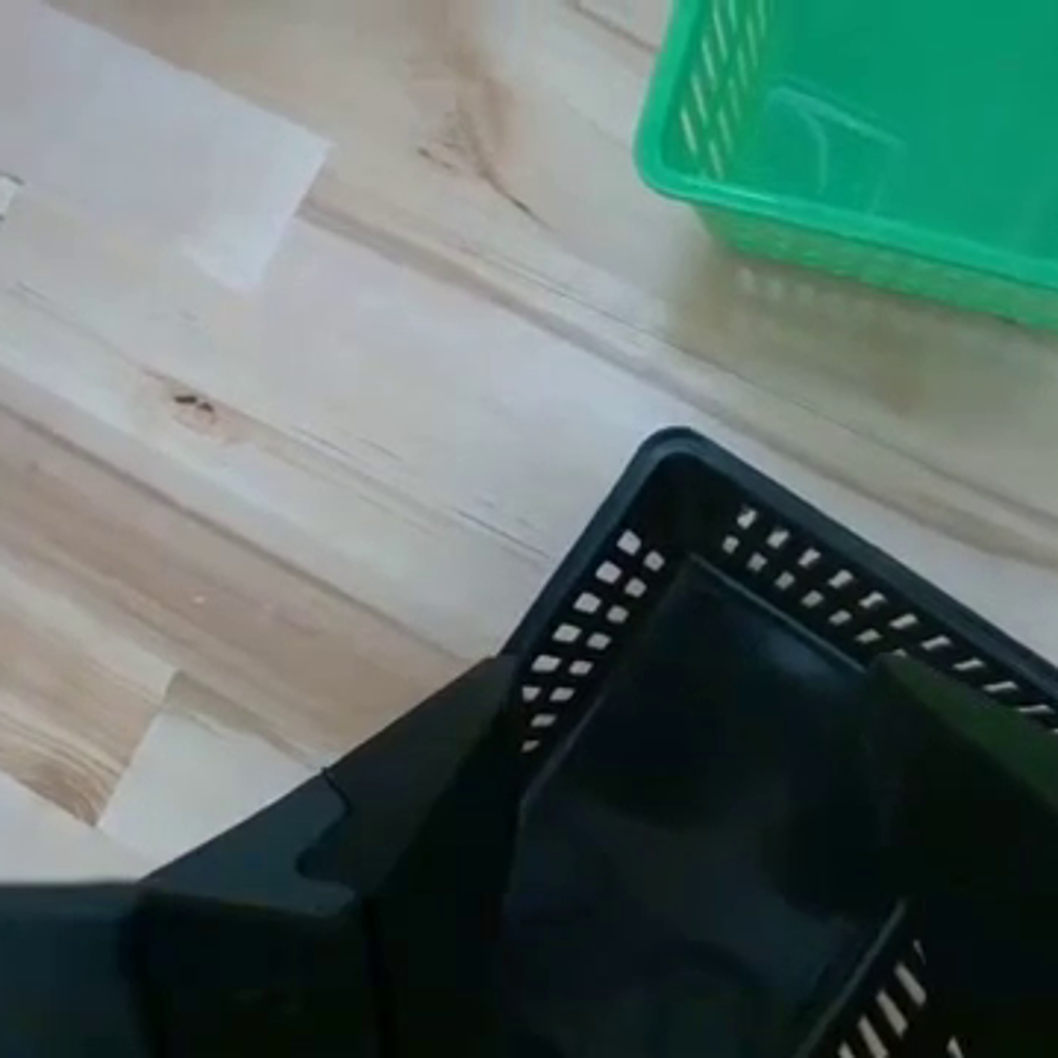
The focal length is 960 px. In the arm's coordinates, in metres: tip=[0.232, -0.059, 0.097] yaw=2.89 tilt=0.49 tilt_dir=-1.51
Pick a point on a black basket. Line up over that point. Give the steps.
Black basket: pixel (671, 630)
Spot straight below the gripper: (731, 668)
Offset right in the image ≈ -0.014 m
Offset up in the image ≈ 0.009 m
Image right, in the arm's axes = (cos(yaw), sin(yaw)) = (cos(2.89), sin(2.89)) = (-0.969, 0.249)
Image up, in the arm's axes = (-sin(yaw), cos(yaw)) = (-0.249, -0.969)
Move = offset right × image right + offset up × image up = -0.014 × (-0.969, 0.249) + 0.009 × (-0.249, -0.969) = (0.011, -0.012) m
Goal = tip + move = (0.232, -0.059) + (0.011, -0.012) = (0.243, -0.071) m
Distance to move = √(0.011² + (-0.012)²) = 0.016 m
Lined up before the move (within 0.02 m)? 0.016 < 0.02, so yes
